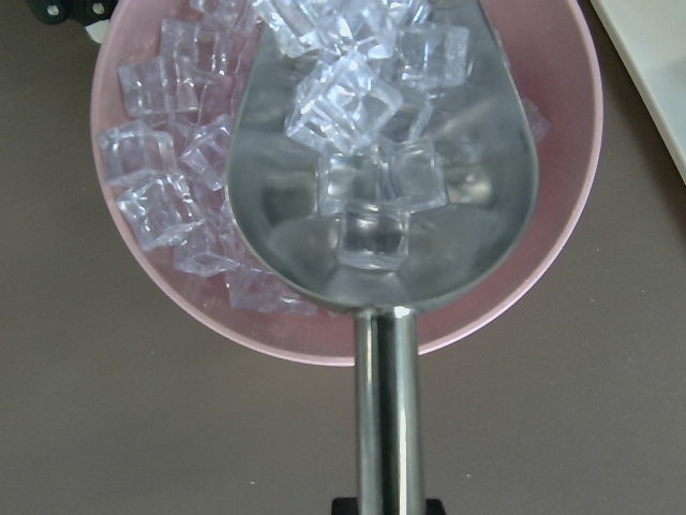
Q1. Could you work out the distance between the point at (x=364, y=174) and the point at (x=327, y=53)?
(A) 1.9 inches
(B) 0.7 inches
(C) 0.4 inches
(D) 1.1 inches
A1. (A)

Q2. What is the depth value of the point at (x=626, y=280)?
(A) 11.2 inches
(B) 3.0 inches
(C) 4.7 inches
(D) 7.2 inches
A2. (A)

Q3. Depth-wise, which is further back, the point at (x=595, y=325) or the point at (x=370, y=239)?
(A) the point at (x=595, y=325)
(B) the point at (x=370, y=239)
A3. (A)

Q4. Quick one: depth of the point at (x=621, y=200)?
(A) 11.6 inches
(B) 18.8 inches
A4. (A)

